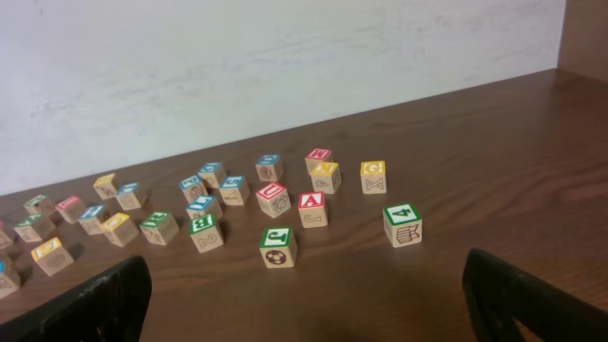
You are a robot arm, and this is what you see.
### Does nudging the cube at (205, 233) toward the right edge of the picture mean closing in on the block at (402, 217) sideways?
[A] yes [B] no
[A] yes

### The block at (402, 217) would end up on which side, right or left, if the picture were turned through 180°?
[A] right [B] left
[B] left

